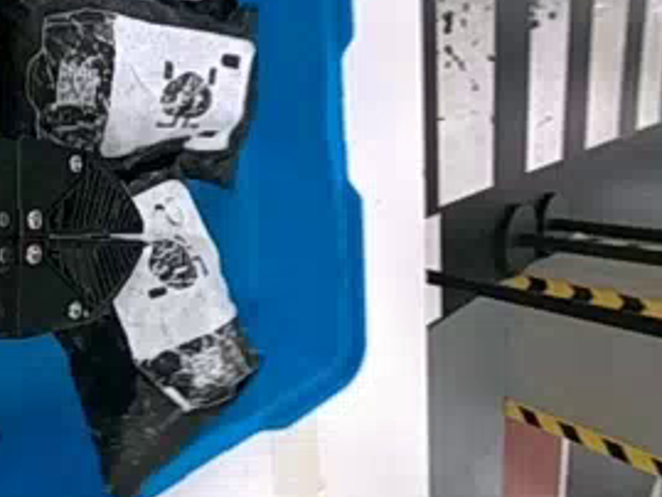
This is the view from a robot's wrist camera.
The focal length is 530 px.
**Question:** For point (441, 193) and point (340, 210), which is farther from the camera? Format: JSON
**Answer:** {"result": "point (441, 193)"}

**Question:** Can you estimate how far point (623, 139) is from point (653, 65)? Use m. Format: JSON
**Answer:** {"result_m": 0.67}

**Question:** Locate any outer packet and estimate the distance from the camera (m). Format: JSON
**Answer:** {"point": [178, 269], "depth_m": 0.21}

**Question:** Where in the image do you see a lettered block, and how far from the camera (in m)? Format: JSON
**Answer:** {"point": null, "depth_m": null}

